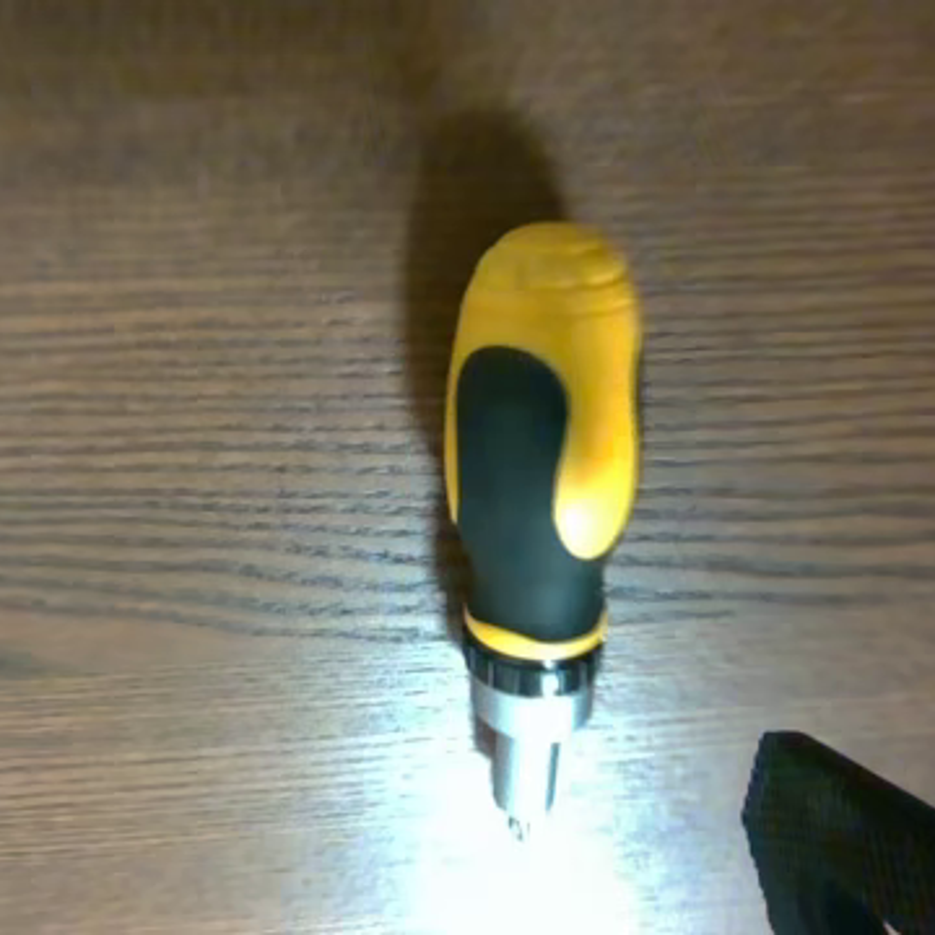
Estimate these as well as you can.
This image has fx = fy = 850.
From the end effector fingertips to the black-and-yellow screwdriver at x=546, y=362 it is 0.06 meters.
